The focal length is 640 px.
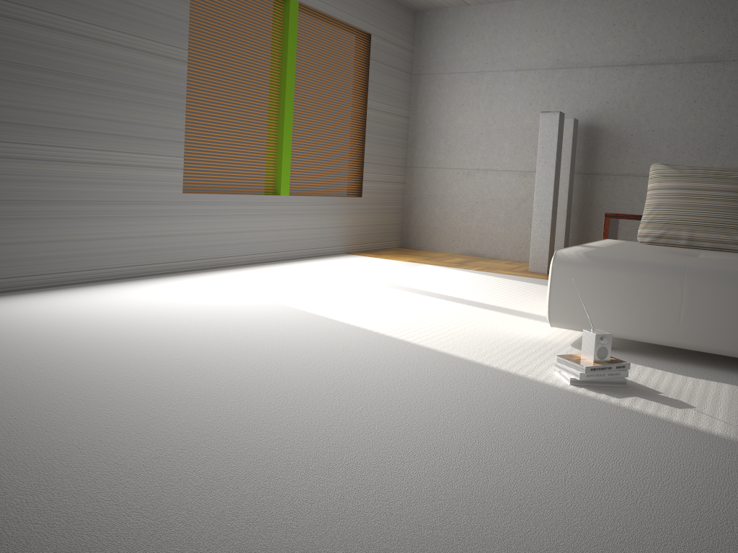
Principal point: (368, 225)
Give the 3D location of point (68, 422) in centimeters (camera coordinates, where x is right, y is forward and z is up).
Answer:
(-98, 208, -64)

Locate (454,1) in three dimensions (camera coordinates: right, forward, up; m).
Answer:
(1.05, 7.86, 2.77)

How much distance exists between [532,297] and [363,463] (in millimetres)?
3456

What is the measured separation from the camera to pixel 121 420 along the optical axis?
83.7 inches

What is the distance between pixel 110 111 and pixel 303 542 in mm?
3921

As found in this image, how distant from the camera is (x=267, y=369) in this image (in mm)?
2779

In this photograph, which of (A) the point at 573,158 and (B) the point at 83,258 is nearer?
(B) the point at 83,258

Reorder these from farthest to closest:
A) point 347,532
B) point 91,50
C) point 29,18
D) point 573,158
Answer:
1. point 573,158
2. point 91,50
3. point 29,18
4. point 347,532

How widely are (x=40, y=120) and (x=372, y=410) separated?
10.4 feet

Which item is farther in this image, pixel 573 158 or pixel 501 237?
pixel 501 237

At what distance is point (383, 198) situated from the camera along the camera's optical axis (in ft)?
26.6

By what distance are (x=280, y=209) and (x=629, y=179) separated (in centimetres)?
387

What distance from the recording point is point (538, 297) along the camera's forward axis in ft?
16.8

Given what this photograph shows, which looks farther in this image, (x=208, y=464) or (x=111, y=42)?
(x=111, y=42)

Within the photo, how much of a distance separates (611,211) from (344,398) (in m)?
5.58

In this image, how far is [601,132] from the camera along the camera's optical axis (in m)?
7.24

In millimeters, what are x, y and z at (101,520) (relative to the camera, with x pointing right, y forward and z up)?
(-634, 1513, -702)

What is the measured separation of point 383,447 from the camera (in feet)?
6.65

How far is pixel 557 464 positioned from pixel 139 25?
4268 millimetres

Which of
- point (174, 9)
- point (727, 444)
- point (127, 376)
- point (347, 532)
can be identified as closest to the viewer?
point (347, 532)

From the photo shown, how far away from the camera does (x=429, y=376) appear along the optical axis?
111 inches

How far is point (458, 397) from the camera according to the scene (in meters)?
2.56

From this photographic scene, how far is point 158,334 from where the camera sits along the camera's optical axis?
327cm
